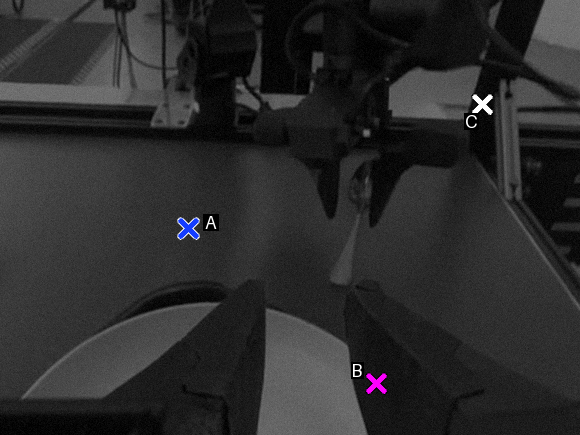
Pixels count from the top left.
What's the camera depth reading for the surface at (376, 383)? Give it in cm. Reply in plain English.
It's about 8.6 cm away.

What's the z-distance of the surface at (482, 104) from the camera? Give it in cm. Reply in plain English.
Looks like 67.4 cm.

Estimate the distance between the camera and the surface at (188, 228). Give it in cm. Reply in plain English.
That's 51.8 cm.

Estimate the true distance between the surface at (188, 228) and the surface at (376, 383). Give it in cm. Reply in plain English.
About 45.0 cm apart.

